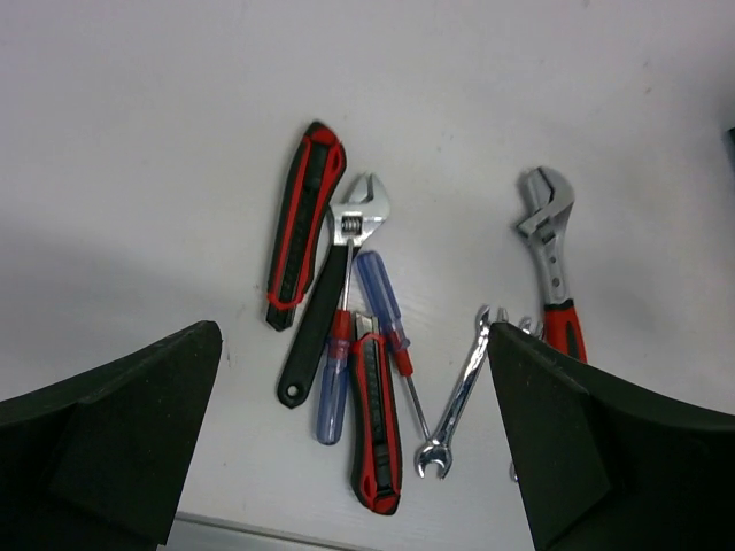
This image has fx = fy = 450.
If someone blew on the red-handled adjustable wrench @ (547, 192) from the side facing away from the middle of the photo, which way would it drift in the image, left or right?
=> Left.
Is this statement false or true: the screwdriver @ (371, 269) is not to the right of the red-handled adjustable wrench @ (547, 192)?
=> True.
